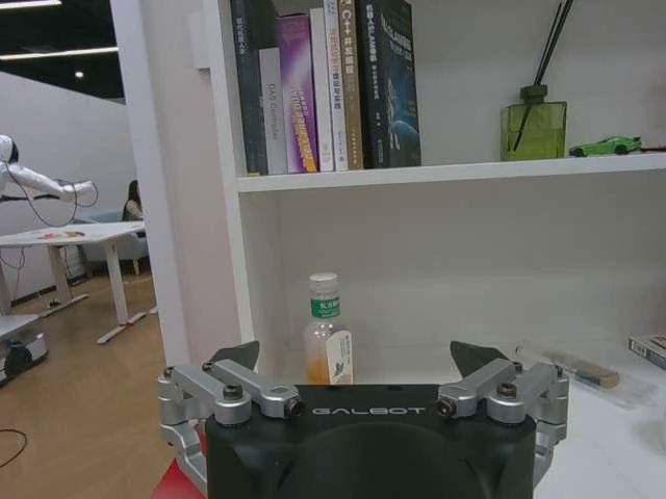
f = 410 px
whats closer to the camera the spot at <394, 178> or the spot at <92, 346>
=> the spot at <394, 178>
What distance is the spot at <40, 115> from the camera at?
=> 376.4 cm
Measure the spot at <232, 50> to the spot at <440, 100>, straight line.
=> 33.9 cm
